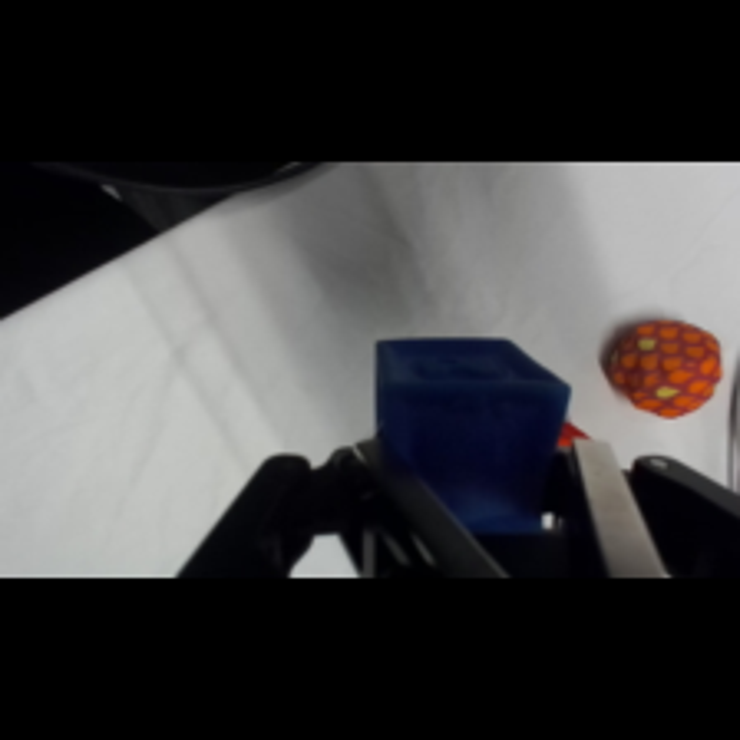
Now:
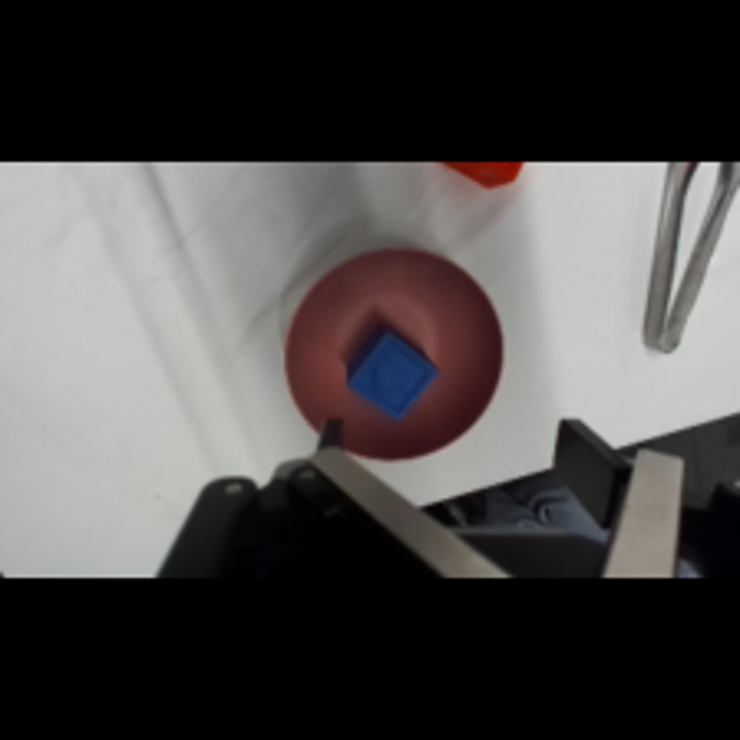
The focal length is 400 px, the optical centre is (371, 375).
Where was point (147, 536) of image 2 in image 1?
out of view
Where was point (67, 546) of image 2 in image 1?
out of view
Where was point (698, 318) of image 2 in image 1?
out of view
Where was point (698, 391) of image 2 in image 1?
out of view
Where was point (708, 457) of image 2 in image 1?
out of view
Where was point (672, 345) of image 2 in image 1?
out of view
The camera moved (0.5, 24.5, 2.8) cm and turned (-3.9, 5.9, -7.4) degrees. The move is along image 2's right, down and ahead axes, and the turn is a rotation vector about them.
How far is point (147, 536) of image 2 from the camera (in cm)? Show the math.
In image 1: out of view, so can't triangulate
Estimated depth ≈ 41.6 cm
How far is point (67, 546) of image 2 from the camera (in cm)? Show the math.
In image 1: out of view, so can't triangulate
Estimated depth ≈ 41.3 cm
